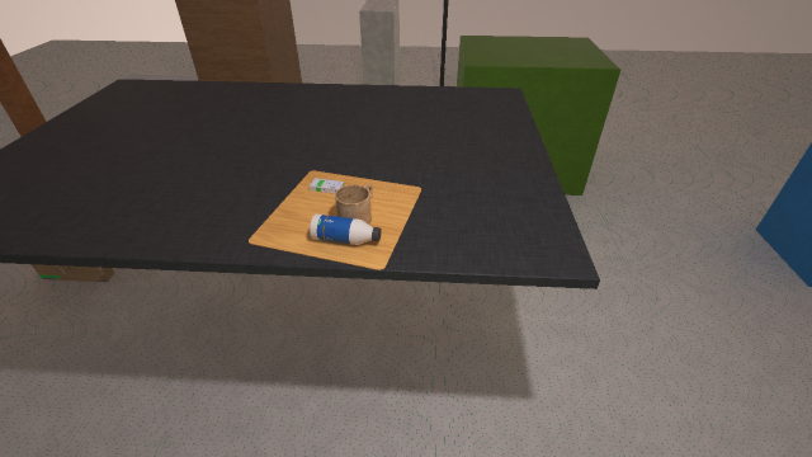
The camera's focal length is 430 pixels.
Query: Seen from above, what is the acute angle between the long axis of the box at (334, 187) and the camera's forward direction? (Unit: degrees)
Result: 78°
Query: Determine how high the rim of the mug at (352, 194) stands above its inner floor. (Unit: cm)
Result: 6.7 cm
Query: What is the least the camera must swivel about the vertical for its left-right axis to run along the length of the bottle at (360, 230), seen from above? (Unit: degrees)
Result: 12°
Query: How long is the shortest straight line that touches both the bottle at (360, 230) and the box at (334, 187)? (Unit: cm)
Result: 13.9 cm
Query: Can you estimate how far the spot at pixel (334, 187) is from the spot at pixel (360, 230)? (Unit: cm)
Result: 22.5 cm
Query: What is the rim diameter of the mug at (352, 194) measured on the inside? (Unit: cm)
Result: 7.0 cm
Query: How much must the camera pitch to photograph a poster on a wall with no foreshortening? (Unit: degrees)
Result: 38°
